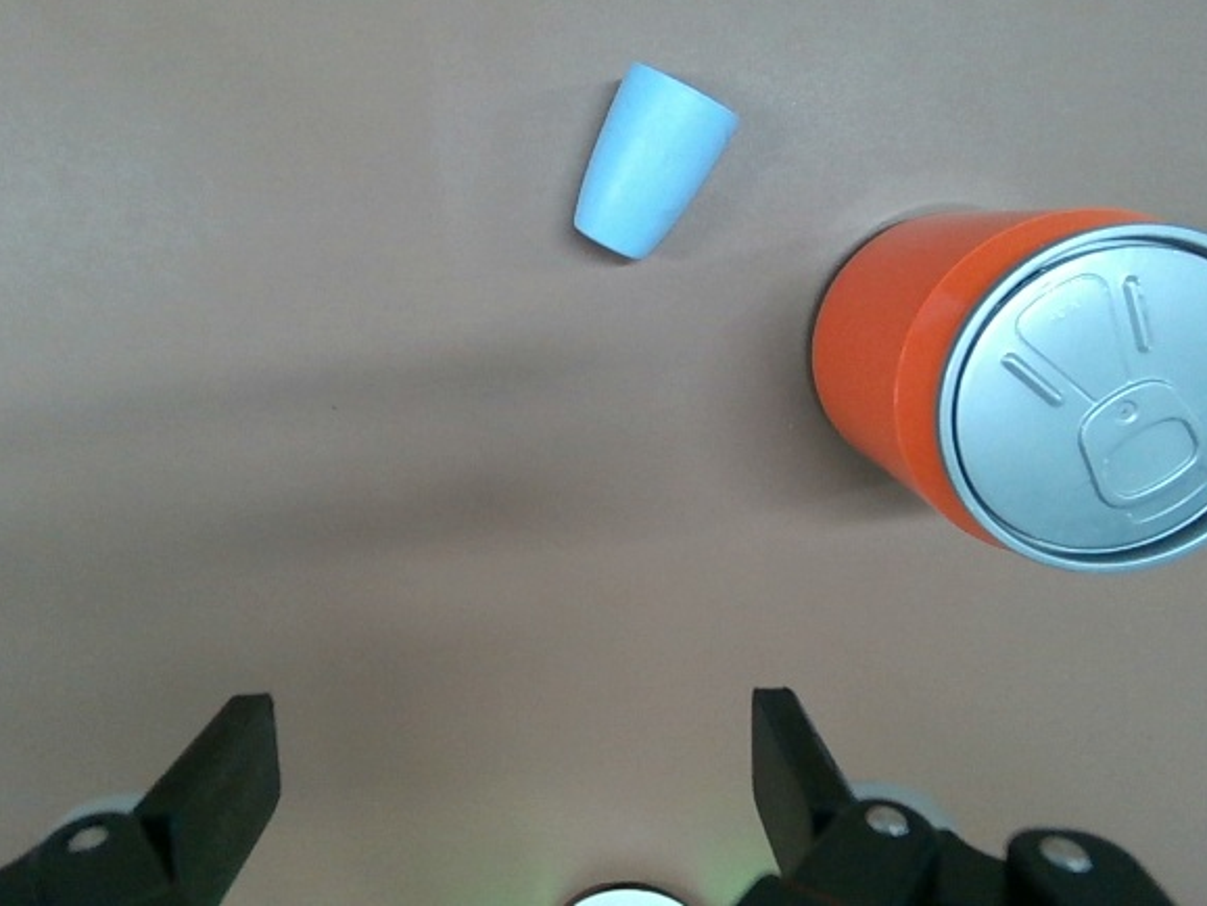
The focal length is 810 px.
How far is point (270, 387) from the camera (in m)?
0.59
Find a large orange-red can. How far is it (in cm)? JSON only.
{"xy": [898, 376], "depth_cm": 41.4}
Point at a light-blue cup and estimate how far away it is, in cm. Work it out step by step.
Pixel: (654, 163)
Endpoints: (606, 249), (688, 85)
Size in pixels = √((688 - 606)² + (249 - 85)²) = 183 px
True size ≈ 11.0 cm
Distance = focal length · true size / size in pixels = 810 · 11.0 / 183 = 48.7 cm
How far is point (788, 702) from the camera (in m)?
0.14
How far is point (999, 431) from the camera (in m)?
0.38
